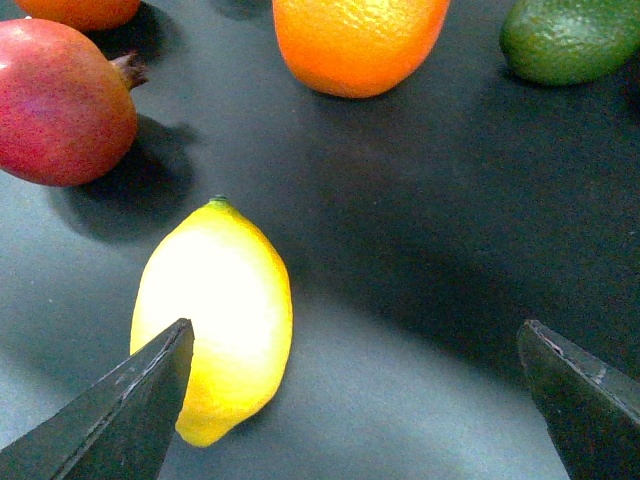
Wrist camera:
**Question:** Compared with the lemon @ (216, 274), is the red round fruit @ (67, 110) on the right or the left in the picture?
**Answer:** Left.

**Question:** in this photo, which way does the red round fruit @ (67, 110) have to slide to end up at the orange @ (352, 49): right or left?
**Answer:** Right.

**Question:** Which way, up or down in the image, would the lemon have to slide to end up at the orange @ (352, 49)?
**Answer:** Up.

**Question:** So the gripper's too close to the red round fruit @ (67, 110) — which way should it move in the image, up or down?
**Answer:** Down.

